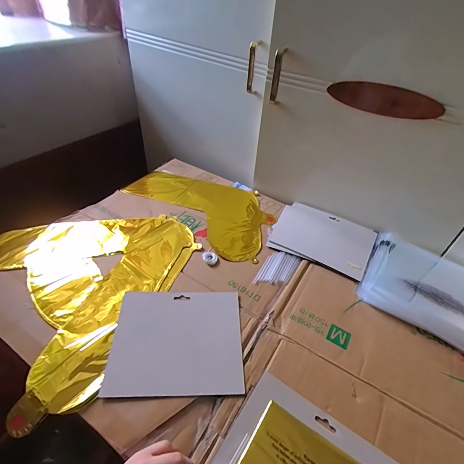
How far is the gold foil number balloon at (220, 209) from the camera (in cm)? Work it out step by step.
Opposite edges: (136, 180), (257, 262)
Physical span ≈ 35.6 cm
Span in the image = √((257 - 136)² + (262 - 180)²) = 146 px
Focal length ≈ 290 px
Distance = focal length · physical span / span in the image = 290 · 35.6 / 146 = 70.7 cm
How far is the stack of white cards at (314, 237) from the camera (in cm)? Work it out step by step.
Opposite edges: (276, 221), (369, 257)
Physical span ≈ 21.5 cm
Span in the image = √((369 - 276)² + (257 - 221)²) = 100 px
Distance = focal length · physical span / span in the image = 290 · 21.5 / 100 = 62.4 cm
